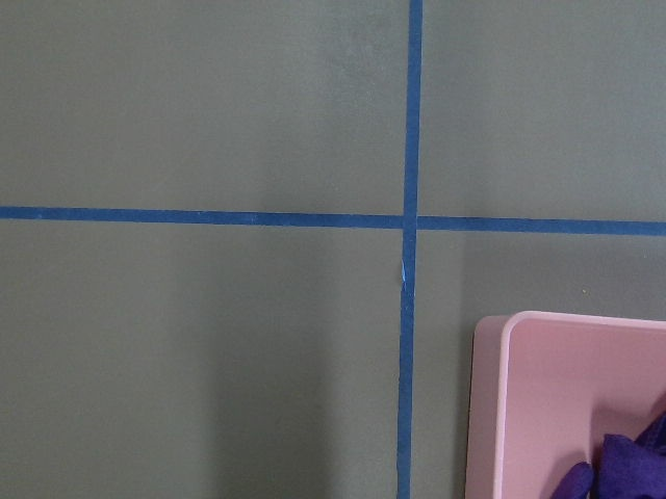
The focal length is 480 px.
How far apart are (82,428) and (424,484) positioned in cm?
25.9

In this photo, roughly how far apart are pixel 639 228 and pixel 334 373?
0.248m

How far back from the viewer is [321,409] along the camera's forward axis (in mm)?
357

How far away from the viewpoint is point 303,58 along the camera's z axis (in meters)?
0.374

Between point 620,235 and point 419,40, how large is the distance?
0.687ft

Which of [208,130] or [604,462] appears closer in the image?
[604,462]

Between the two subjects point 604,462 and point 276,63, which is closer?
point 604,462

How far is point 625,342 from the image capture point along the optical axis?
0.344 metres

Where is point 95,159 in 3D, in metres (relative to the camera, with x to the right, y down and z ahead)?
(-0.188, -0.070, 0.378)

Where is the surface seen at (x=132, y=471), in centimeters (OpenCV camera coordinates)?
(-15.1, 16.8, 36.1)

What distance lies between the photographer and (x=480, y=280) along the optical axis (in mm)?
356

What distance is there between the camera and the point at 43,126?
0.382m

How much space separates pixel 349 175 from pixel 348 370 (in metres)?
0.147

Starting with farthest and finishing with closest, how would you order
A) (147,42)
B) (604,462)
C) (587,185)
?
(147,42) > (587,185) > (604,462)

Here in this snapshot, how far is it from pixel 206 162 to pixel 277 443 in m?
0.219

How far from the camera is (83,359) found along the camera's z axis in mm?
369

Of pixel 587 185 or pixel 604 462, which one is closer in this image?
pixel 604 462

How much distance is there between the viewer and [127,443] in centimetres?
36.2

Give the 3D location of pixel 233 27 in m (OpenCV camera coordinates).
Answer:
(-0.079, -0.174, 0.379)

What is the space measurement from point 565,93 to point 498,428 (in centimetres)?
25.3

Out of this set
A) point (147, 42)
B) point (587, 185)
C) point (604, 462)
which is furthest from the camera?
point (147, 42)

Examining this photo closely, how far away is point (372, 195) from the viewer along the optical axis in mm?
364

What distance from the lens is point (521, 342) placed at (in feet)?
1.141
